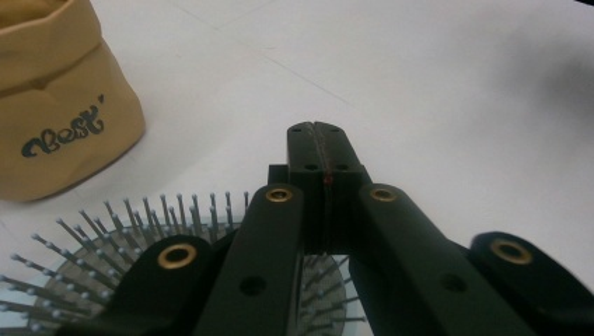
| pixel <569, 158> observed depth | 18.3 cm |
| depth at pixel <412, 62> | 23.2 cm |
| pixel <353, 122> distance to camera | 19.0 cm |
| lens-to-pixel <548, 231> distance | 15.3 cm |
